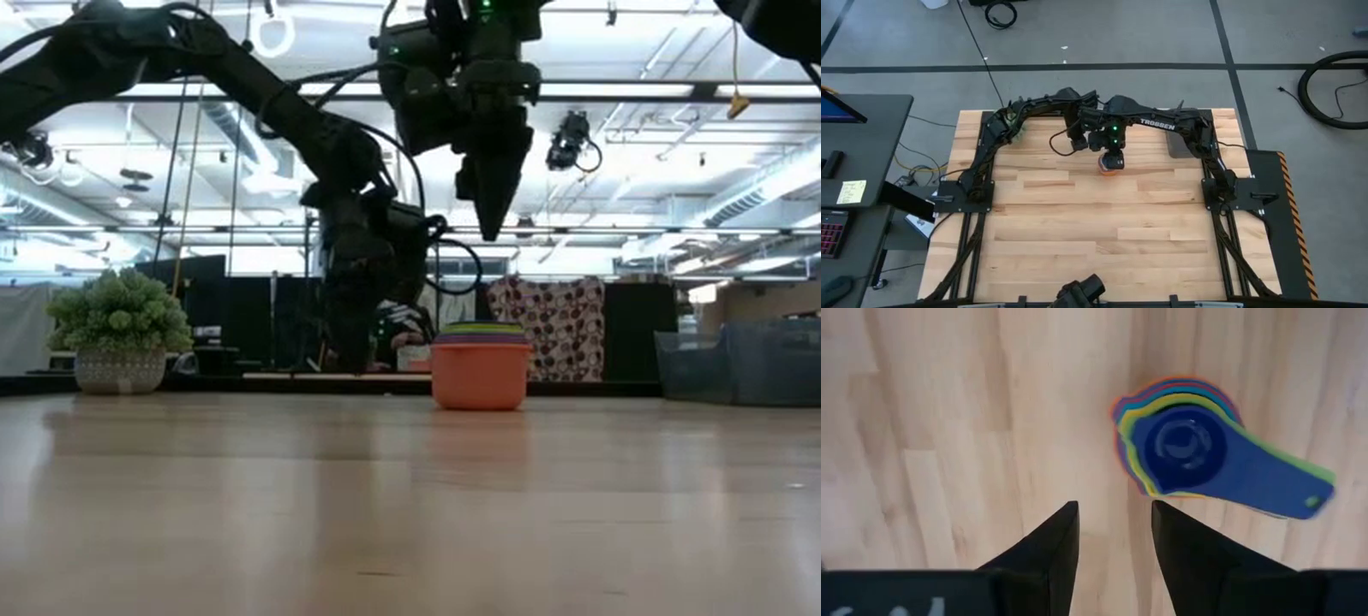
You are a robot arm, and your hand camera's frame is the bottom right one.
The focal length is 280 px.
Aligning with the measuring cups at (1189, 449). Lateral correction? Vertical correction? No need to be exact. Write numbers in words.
forty-nine millimetres to the right, three millimetres up
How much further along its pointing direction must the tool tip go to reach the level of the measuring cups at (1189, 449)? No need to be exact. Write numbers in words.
sixty-eight millimetres
